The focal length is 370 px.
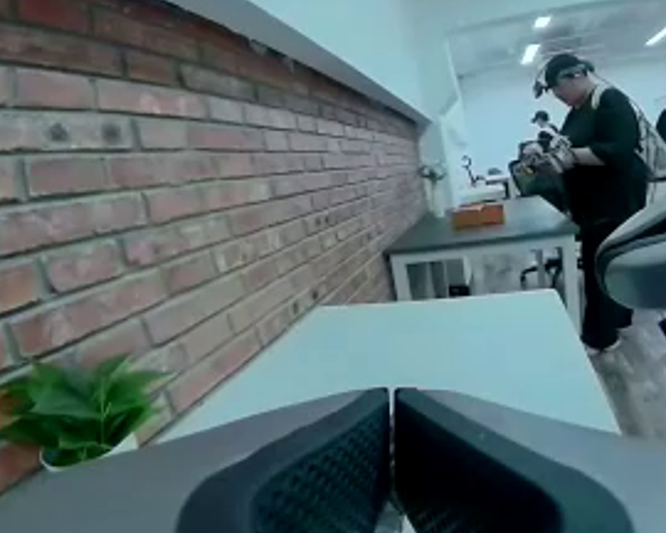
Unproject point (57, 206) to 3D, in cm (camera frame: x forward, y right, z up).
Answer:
(44.6, -36.8, 6.9)

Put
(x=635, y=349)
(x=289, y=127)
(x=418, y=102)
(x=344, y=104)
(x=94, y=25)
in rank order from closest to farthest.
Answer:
(x=94, y=25) < (x=289, y=127) < (x=344, y=104) < (x=635, y=349) < (x=418, y=102)

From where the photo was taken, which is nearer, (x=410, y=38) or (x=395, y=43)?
(x=395, y=43)

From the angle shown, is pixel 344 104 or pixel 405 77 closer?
pixel 344 104

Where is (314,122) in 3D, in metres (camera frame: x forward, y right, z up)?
(1.159, -0.068, 0.468)

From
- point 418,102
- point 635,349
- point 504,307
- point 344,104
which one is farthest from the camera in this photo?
point 418,102

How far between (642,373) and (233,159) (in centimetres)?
194.5

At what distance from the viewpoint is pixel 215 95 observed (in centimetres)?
73.8

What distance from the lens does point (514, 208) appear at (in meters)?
2.060

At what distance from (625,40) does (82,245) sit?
549.1 cm

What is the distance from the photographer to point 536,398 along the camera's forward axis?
1.502ft

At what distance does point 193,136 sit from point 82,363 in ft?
1.438

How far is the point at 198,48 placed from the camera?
0.683 meters

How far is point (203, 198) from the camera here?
0.700 m

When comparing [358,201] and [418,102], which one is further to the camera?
[418,102]

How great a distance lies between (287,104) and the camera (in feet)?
3.314

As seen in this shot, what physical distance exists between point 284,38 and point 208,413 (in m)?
0.828

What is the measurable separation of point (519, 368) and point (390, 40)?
70.56 inches

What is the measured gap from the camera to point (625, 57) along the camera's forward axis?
11.065ft

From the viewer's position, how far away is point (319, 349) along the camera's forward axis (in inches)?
31.53

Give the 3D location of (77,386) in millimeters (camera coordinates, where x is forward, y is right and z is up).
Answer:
(368, -273, -133)

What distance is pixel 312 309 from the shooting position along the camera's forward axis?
1.054 meters

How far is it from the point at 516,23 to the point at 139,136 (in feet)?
10.605
